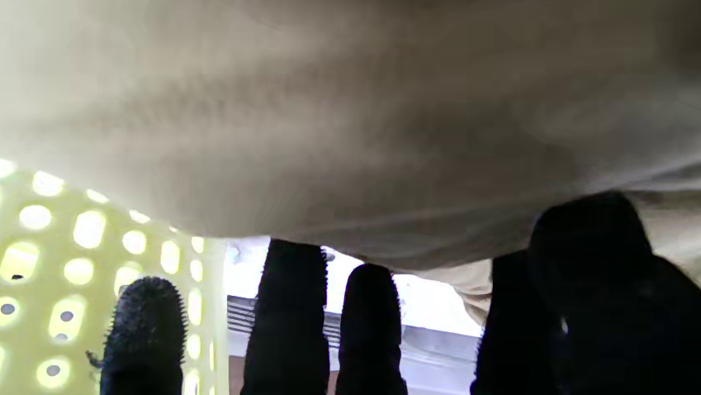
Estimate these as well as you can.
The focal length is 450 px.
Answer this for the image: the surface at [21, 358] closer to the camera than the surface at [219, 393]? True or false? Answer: true
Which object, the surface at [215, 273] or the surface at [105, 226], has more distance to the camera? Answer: the surface at [215, 273]
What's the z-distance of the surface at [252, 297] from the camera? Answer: 0.461 m
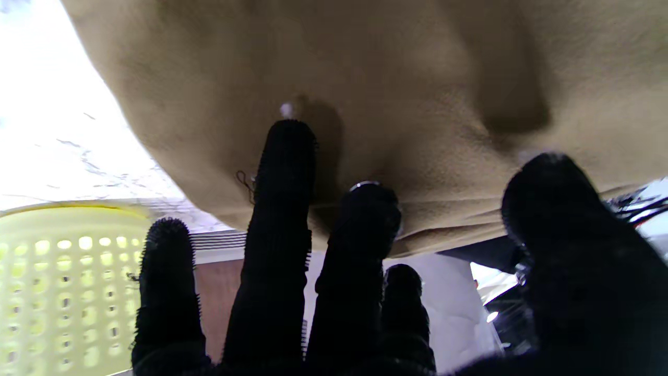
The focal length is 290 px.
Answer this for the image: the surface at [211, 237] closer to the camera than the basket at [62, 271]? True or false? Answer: false
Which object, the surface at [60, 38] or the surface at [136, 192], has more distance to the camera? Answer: the surface at [136, 192]
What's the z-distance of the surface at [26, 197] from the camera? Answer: 0.256 m
